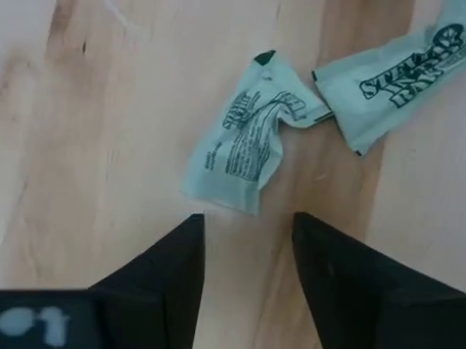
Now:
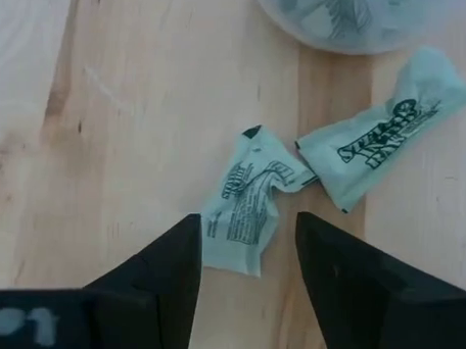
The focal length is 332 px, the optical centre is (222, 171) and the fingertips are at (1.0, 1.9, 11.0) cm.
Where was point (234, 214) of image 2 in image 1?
[234, 145]
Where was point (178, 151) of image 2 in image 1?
[183, 77]
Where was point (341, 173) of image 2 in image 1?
[360, 111]
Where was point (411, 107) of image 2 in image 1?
[456, 35]
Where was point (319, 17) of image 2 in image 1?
out of view
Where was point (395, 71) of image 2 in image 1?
out of view
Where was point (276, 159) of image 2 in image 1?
[287, 90]
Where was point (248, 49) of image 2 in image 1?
out of view
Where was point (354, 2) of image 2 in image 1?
out of view
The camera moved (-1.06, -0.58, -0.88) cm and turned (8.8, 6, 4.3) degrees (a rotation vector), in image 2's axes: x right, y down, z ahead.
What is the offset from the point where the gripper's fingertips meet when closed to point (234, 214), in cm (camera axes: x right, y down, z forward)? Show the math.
Same point in image 1: (234, 145)
Lens distortion: small
Corrected for the turn = (234, 145) rotated by (-8.8, -6, -4.3) degrees = (199, 197)
Parallax in x = 199 − 234 = -35 px
Pixels from centre = 199 − 222 = -23 px
Depth = (focal length × move right − pixels from centre × move ahead) / parallax = (332 × (-1.06) − (-23) × (-0.88)) / (-35) = (-351.92 − 20.24) / (-35) = -372.16 / (-35) = 10.6 cm
Right of the camera = (x − centre x) × depth / focal length = (234 − 222) × 10.6 / 332 = 0.4 cm
Down from the camera = (y − centre y) × depth / focal length = (214 − 171) × 10.6 / 332 = 1.4 cm
From the fingertips = (right, down, depth) − fingertips = (0.4, 1.4, 10.6) − (1.0, 1.9, 11.0) = (-0.6, -0.5, -0.4) cm
Between the fingers? yes
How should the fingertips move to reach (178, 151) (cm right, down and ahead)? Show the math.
Same point in image 1: (183, 77)
Lens distortion: small
Corrected for the turn = (183, 77) rotated by (-8.8, -6, -4.3) degrees = (144, 133)
Parallax in x = 144 − 178 = -34 px
Pixels from centre = 144 − 222 = -78 px
Depth = (focal length × move right − pixels from centre × move ahead) / parallax = (332 × (-1.06) − (-78) × (-0.88)) / (-34) = (-351.92 − 68.64) / (-34) = -420.56 / (-34) = 12.4 cm
Right of the camera = (x − centre x) × depth / focal length = (178 − 222) × 12.4 / 332 = -1.6 cm
Down from the camera = (y − centre y) × depth / focal length = (151 − 171) × 12.4 / 332 = -0.7 cm
From the fingertips = (right, down, depth) − fingertips = (-1.6, -0.7, 12.4) − (1.0, 1.9, 11.0) = (-2.6, -2.6, 1.4) cm
Between the fingers? no
